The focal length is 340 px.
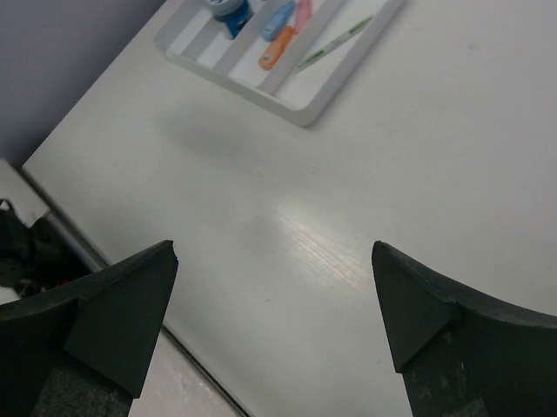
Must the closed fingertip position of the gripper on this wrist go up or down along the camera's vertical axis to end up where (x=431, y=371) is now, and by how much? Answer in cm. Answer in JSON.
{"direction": "down", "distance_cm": 2.5}

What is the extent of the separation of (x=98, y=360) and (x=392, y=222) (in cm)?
37.2

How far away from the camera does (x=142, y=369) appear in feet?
0.382

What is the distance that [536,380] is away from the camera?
0.184ft

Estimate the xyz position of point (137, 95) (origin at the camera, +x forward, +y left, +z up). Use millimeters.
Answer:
(619, 271, 203)

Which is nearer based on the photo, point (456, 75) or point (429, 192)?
point (429, 192)

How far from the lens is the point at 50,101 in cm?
66.5

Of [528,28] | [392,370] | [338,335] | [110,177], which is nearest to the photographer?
[392,370]

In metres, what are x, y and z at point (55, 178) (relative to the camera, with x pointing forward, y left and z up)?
(0.608, 0.415, 0.050)

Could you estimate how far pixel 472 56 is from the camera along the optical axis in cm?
46.1

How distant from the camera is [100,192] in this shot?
56.5 cm

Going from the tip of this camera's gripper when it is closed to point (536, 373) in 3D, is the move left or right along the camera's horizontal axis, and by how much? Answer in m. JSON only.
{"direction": "right", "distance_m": 0.046}

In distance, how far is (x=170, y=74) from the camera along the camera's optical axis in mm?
613

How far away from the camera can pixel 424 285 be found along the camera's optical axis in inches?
3.71

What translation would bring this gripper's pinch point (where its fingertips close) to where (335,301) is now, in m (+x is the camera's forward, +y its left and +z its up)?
(0.253, -0.064, -0.093)

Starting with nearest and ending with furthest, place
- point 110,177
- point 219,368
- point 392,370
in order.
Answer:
point 392,370, point 219,368, point 110,177

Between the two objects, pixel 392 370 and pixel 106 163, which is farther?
pixel 106 163

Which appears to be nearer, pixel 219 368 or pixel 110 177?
pixel 219 368

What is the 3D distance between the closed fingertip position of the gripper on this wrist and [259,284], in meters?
0.299

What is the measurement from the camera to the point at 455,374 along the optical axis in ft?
0.252

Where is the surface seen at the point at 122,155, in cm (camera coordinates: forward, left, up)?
(58.0, 28.0, 8.7)

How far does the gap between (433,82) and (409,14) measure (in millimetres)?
134

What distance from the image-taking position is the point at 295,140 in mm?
493

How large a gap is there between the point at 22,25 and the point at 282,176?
0.527 metres

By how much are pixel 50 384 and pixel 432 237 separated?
1.287ft

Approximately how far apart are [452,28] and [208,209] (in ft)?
1.434

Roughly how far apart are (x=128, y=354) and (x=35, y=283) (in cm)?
49.9
